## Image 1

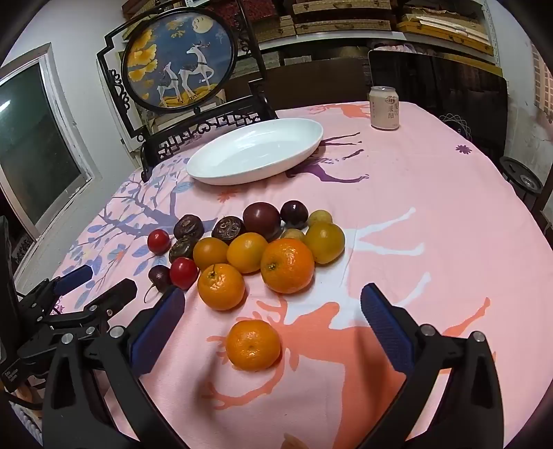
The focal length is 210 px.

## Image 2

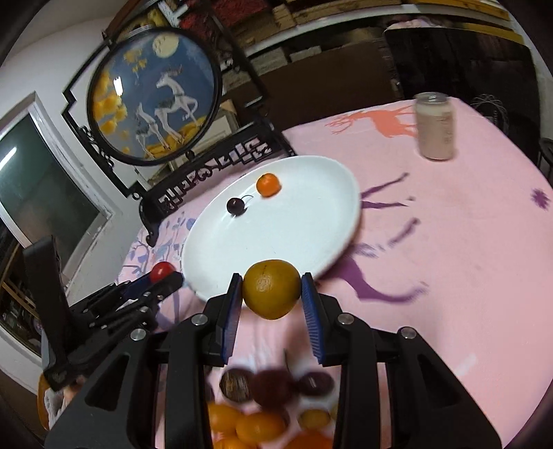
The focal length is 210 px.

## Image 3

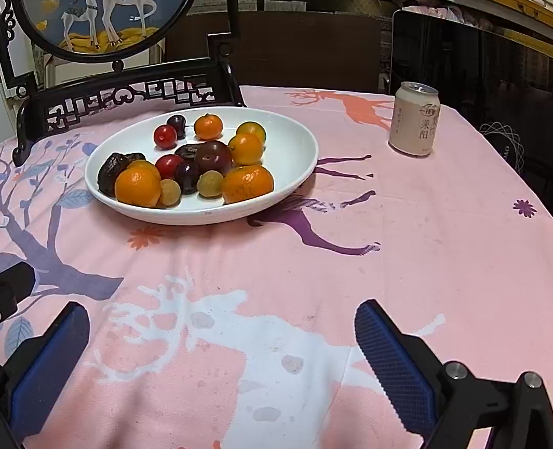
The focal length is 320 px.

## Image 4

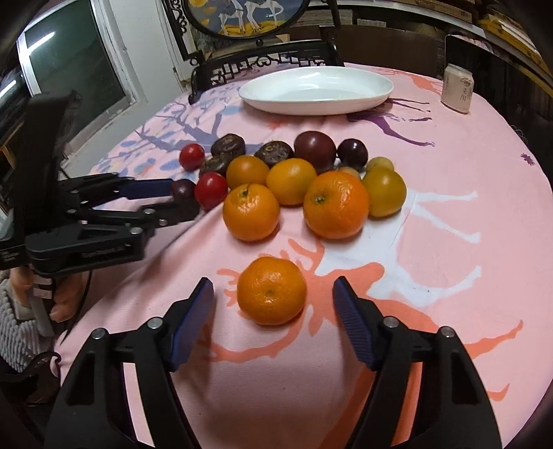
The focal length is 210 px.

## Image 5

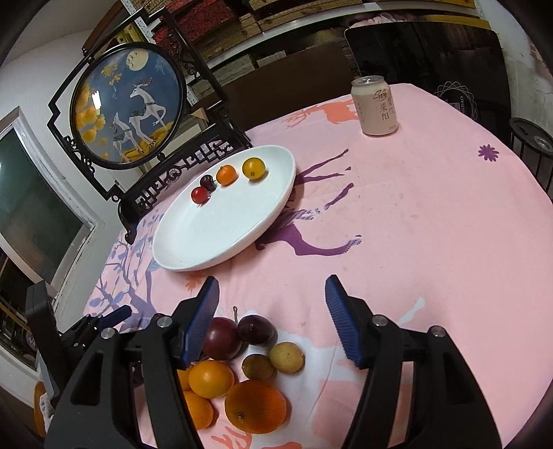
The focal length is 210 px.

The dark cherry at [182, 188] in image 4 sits 18 cm from the camera.
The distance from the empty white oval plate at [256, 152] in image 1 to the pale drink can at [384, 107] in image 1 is 28 cm.
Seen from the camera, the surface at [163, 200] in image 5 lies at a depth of 49 cm.
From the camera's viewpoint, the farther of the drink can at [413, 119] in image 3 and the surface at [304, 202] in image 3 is the drink can at [413, 119] in image 3.
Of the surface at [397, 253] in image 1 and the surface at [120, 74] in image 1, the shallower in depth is the surface at [397, 253] in image 1.
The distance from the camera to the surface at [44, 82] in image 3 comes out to 110 cm.
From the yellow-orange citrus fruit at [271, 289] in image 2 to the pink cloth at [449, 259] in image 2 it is 17 cm.
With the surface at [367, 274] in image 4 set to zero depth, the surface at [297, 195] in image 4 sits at 3 cm.
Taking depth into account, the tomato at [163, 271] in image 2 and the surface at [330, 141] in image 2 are 36 cm apart.
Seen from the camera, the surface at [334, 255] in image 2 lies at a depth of 18 cm.
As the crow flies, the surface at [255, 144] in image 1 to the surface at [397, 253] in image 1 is 36 cm.
